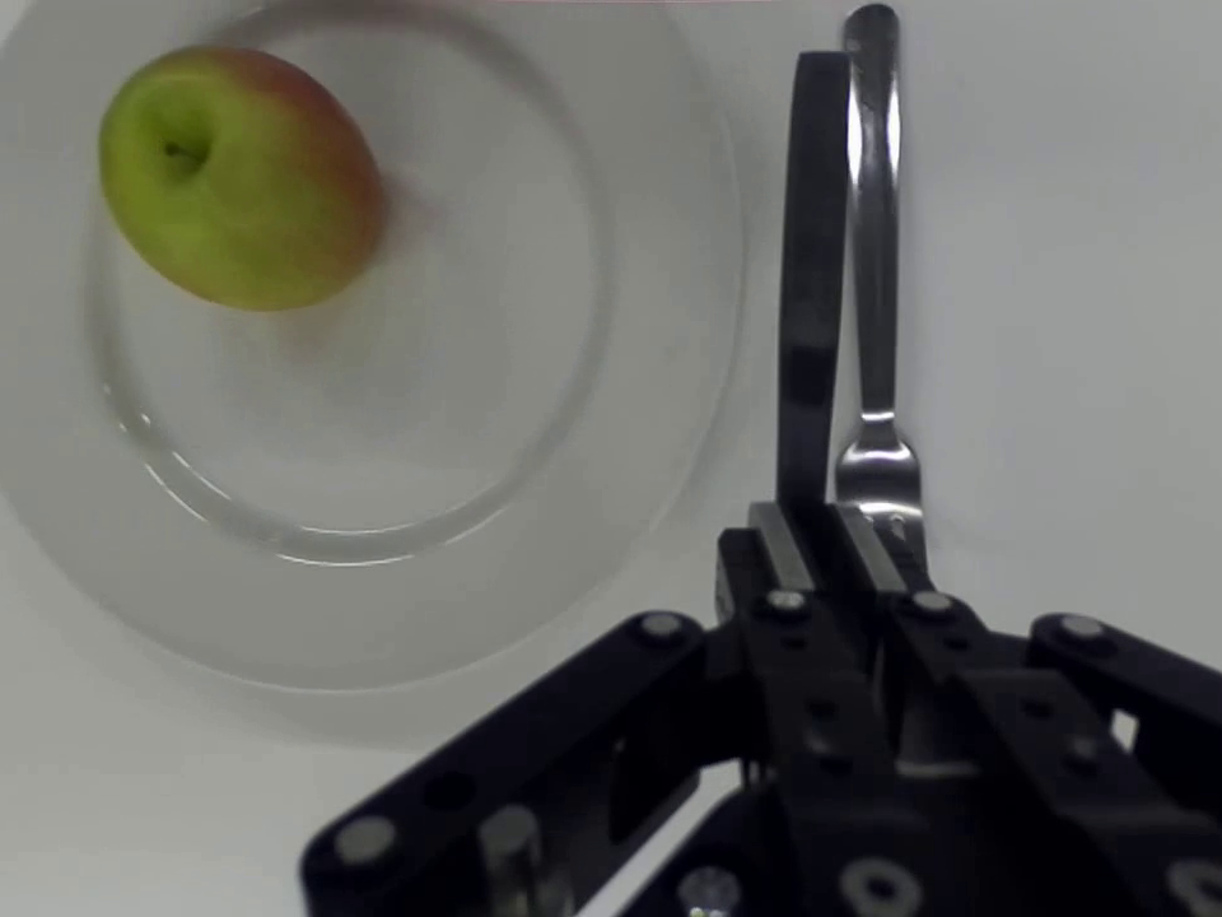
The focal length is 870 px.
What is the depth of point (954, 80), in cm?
26.0
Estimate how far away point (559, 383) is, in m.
0.269
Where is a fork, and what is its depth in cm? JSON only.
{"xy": [878, 466], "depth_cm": 26.1}
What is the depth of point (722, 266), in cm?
24.9
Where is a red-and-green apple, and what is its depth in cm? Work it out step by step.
Location: (238, 170)
Opposite edges: (241, 49), (241, 307)
Size in the image = 307 - 49 = 258 px
Physical size ~ 6.6 cm
Distance from the camera = focal length * physical size / size in the image = 870 * 6.6 / 258 = 22.3 cm
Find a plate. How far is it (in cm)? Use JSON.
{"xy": [340, 482], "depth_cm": 28.0}
